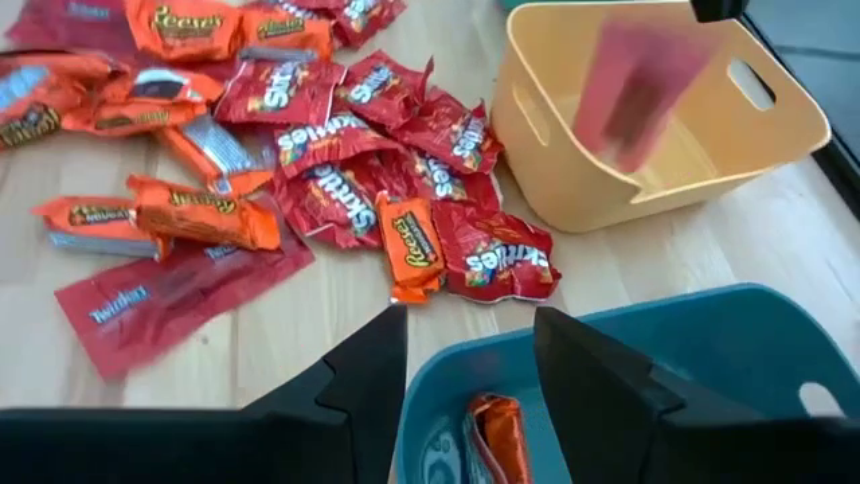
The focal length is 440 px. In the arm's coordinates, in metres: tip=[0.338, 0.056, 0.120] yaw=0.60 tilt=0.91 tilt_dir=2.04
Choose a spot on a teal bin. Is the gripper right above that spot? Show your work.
Teal bin: at (753, 351)
Where the gripper would land: (438, 371)
Error right in the picture ≈ 0.169 m
Error up in the picture ≈ 0.026 m
Picture right, in the arm's axes = (cos(yaw), sin(yaw)) = (cos(0.60), sin(0.60)) = (0.825, 0.565)
Picture up, in the arm's axes = (-sin(yaw), cos(yaw)) = (-0.565, 0.825)
Move = error right × picture right + error up × picture up = 0.169 × (0.825, 0.565) + 0.026 × (-0.565, 0.825) = (0.125, 0.117) m
New position = tip + move = (0.338, 0.056) + (0.125, 0.117) = (0.463, 0.173) m
Length of the move = √(0.125² + 0.117²) = 0.171 m
Lined up (within 0.02 m)? 0.171 ≥ 0.02, so no
